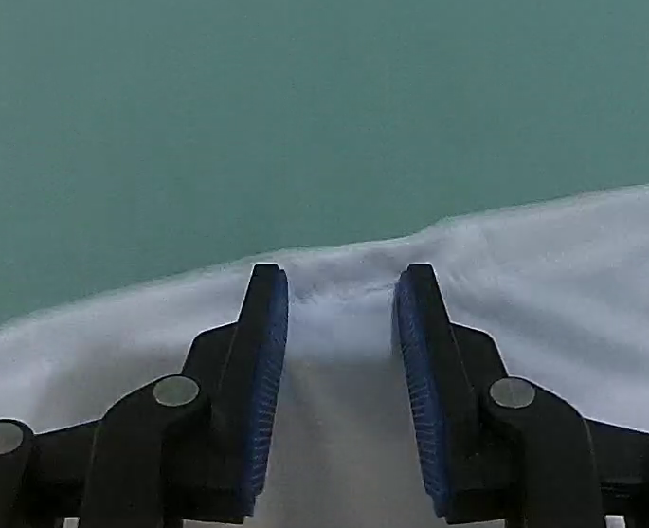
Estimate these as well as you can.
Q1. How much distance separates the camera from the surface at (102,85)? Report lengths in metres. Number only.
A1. 0.150

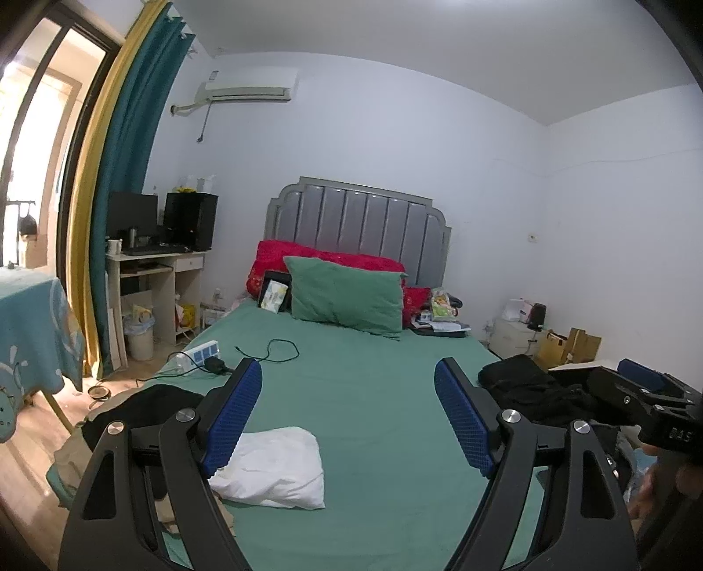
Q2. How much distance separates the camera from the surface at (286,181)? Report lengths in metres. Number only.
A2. 1.955

